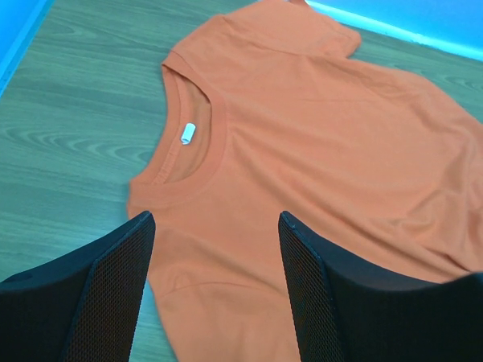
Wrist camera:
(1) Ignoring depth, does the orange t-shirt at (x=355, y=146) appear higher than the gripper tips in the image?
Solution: Yes
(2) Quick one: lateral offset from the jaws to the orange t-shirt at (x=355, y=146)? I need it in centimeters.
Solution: Right: 17.6cm
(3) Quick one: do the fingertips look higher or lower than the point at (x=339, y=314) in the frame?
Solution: Higher
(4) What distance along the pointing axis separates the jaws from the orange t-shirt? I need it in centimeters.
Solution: Roughly 21.9cm
